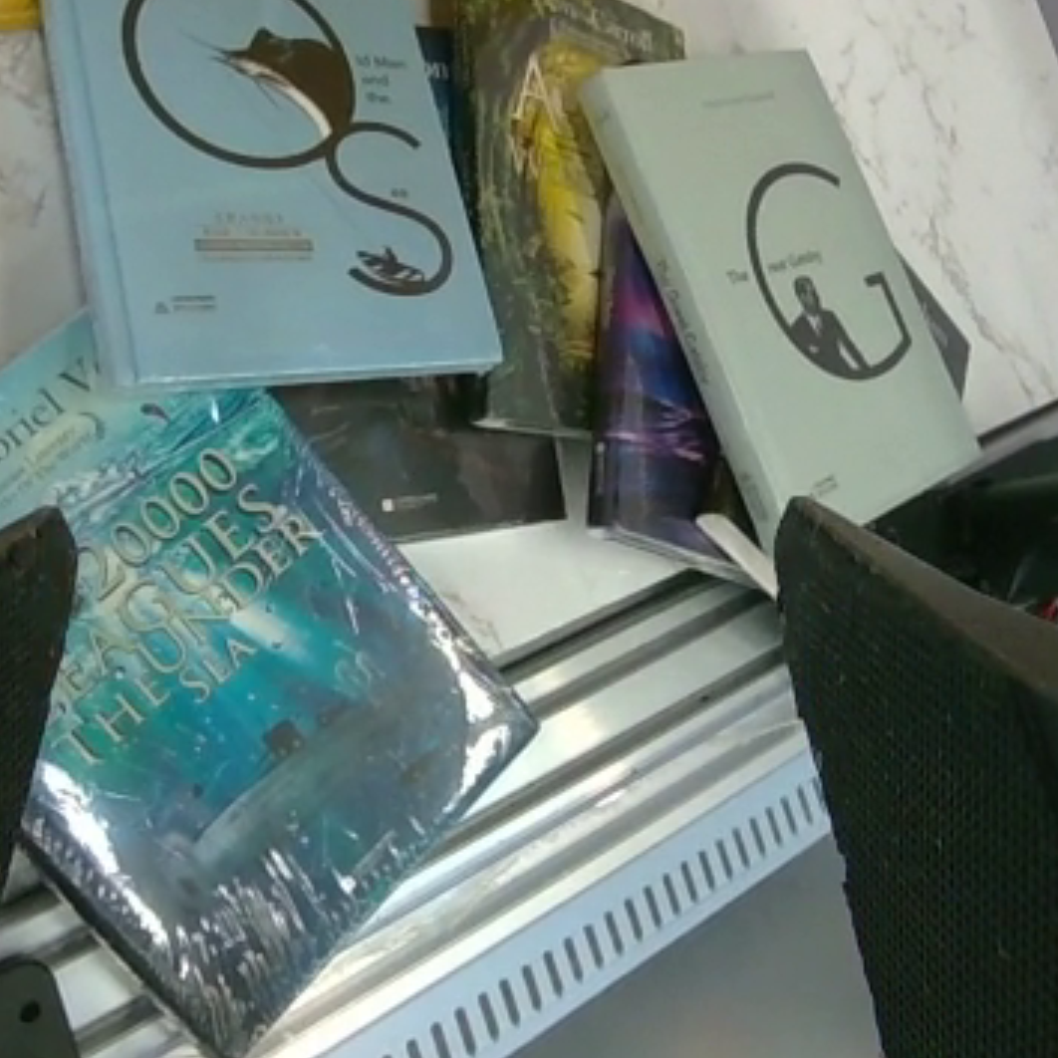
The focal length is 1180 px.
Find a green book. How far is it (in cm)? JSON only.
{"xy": [796, 315], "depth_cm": 50.5}
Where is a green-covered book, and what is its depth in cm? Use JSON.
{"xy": [539, 31], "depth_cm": 51.6}
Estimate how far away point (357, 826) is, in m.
0.391
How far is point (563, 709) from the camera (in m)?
0.491
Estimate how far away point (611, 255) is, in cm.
50.4
